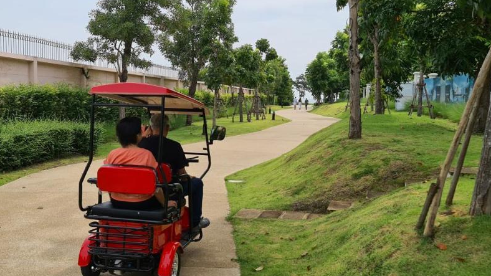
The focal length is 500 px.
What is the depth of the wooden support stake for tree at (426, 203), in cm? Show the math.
Opposite edges: (435, 181), (417, 231)
Physical span ≈ 45.4 cm
Apparent span = √((435 - 417)² + (231 - 181)²) = 53 px
Depth = focal length · physical span / apparent span = 500 · 45.4 / 53 = 428.3 cm
